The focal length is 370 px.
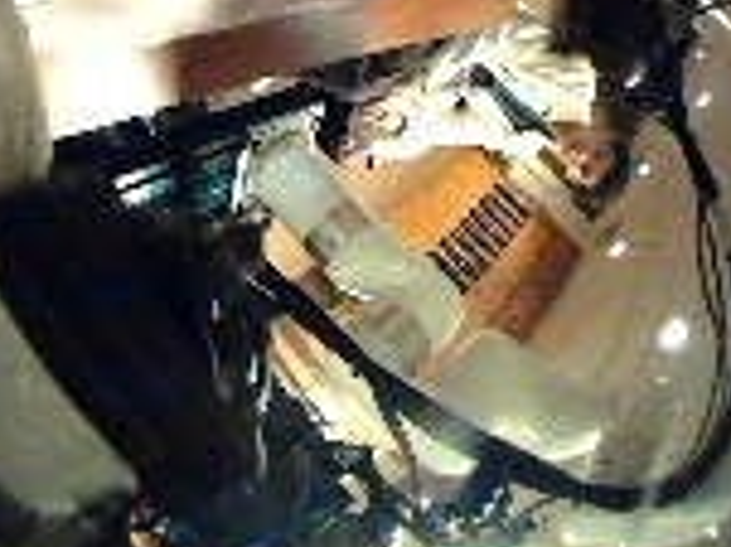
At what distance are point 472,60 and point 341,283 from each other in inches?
30.19

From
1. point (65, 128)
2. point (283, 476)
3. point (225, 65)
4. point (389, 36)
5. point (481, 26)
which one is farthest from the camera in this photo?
point (283, 476)

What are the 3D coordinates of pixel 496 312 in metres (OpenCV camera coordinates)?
(1.978, 0.641, 5.867)

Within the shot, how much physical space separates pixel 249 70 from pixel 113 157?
0.184 meters

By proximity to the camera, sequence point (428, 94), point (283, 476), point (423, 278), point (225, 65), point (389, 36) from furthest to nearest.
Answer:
1. point (428, 94)
2. point (283, 476)
3. point (423, 278)
4. point (389, 36)
5. point (225, 65)

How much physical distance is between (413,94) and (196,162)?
0.720 m

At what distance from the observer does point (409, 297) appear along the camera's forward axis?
1.404 ft

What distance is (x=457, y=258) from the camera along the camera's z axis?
6.011 metres

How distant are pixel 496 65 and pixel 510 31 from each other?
125mm

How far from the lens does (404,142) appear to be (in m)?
1.097

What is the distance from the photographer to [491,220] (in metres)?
6.109

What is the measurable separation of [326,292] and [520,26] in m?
4.250

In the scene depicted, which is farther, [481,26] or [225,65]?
[481,26]

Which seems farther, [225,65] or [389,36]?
[389,36]

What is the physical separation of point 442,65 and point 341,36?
26.46 inches

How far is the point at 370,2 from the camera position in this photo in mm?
281

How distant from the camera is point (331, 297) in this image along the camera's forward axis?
487.5 centimetres

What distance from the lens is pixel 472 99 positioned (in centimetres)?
114.7

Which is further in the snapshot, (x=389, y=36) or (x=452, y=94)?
(x=452, y=94)

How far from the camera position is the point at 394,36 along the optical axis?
36.3 cm

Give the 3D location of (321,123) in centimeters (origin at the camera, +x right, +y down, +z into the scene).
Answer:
(-11.8, -46.3, 109.9)

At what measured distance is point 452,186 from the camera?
6.013 metres

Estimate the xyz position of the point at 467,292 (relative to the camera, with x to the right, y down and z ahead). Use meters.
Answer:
(1.545, 0.333, 5.942)
